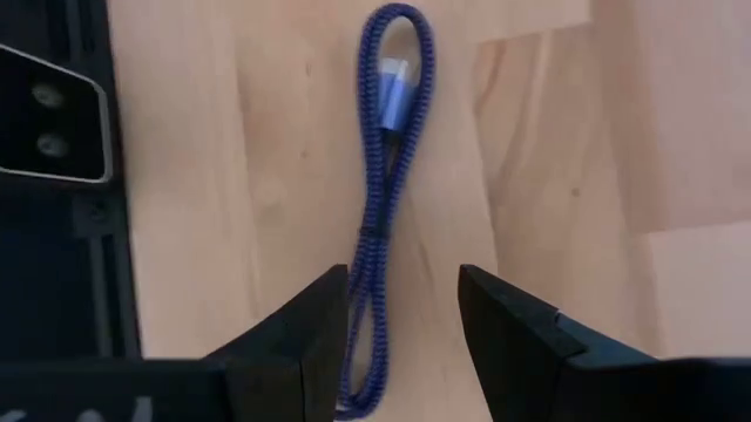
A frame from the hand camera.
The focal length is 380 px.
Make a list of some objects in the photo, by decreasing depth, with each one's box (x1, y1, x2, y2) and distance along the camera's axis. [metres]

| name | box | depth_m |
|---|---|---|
| black plastic case | [0, 0, 140, 362] | 0.163 |
| blue braided usb cable | [336, 4, 435, 421] | 0.140 |

